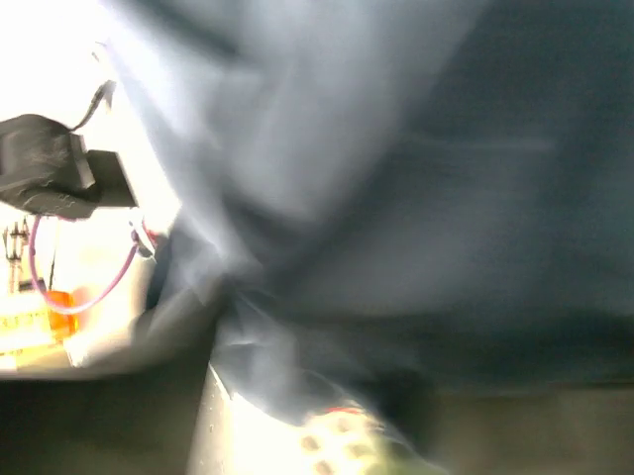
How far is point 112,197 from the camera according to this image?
396 millimetres

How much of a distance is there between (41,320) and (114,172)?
0.447m

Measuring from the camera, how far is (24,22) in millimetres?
536

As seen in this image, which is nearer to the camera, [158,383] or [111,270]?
[158,383]

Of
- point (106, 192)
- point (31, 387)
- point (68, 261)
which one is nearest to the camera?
point (31, 387)

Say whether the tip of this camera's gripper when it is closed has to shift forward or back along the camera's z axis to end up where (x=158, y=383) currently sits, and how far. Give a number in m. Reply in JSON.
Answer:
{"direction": "back", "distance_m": 0.047}

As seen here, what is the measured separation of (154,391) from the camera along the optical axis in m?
0.099

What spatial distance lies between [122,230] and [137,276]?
76 millimetres

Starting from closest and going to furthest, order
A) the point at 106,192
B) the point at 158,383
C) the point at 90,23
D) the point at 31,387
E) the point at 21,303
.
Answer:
the point at 31,387
the point at 158,383
the point at 106,192
the point at 90,23
the point at 21,303

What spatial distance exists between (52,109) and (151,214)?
1.115 feet

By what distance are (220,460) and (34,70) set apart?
606 mm

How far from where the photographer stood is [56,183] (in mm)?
341

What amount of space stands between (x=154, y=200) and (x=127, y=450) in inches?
15.17

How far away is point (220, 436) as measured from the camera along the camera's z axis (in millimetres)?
373

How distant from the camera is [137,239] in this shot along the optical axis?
49.6cm

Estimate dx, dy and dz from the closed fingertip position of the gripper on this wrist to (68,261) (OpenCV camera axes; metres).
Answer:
(-0.481, 0.019, 0.586)

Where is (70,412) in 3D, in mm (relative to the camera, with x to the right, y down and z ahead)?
(-43, 30, 66)

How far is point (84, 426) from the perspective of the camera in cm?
7.0

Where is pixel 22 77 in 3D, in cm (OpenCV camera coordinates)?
(-44.5, -24.5, 57.2)

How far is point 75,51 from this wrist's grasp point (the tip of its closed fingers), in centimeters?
65.2

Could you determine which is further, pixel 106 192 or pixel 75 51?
pixel 75 51

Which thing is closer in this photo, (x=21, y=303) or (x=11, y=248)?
(x=21, y=303)

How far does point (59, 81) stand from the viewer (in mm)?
601

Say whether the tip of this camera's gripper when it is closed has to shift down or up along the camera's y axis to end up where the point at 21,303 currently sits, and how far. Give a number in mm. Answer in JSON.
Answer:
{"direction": "down", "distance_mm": 88}

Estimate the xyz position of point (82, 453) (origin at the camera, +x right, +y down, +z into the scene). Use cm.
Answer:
(-4.5, 4.0, 7.2)

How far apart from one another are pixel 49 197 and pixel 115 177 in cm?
6.4

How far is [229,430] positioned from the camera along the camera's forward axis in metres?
0.361
